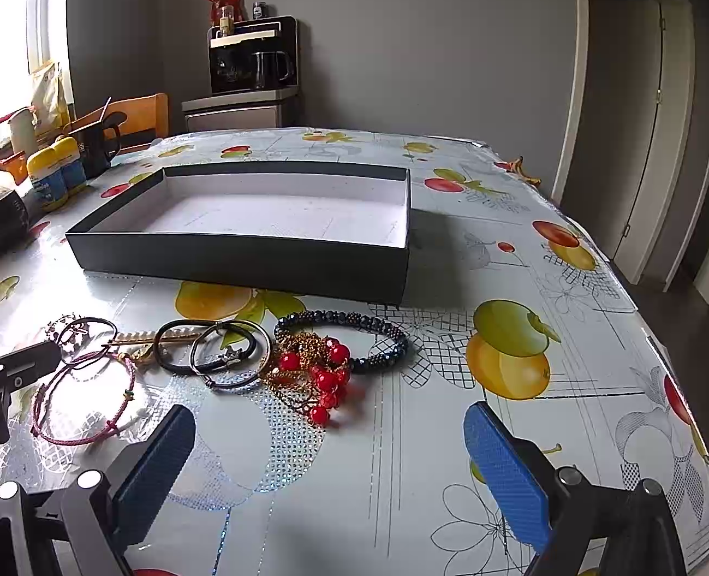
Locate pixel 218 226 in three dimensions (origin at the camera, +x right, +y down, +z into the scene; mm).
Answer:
(-126, -59, 293)

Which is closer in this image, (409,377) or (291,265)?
(409,377)

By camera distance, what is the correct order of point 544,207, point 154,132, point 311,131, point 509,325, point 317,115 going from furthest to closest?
1. point 317,115
2. point 154,132
3. point 311,131
4. point 544,207
5. point 509,325

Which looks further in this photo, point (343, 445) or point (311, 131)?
point (311, 131)

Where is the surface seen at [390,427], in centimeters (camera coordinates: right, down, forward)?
(1.7, 6.3, 14.4)

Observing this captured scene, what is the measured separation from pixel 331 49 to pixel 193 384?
4.940ft

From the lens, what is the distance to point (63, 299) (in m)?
0.206

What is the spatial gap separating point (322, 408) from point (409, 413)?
0.042 meters

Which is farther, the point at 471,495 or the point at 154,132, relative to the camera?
the point at 154,132

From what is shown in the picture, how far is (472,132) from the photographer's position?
136.4cm

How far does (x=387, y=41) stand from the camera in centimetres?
115.4

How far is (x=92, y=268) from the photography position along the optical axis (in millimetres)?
237

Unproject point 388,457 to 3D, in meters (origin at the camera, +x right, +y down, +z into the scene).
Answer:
(0.016, 0.073, 0.132)

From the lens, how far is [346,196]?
34.4cm

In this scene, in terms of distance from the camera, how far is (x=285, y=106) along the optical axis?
3.713 feet

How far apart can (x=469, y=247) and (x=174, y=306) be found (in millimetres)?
239

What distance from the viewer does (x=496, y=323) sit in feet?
0.672

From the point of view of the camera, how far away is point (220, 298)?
0.701 ft

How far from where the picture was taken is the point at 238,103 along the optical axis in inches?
41.38

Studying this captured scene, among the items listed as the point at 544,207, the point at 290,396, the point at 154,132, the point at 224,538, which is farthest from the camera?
the point at 154,132

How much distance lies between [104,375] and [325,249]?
0.154 metres

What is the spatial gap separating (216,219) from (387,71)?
131.0 cm

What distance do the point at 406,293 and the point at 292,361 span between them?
0.311 ft
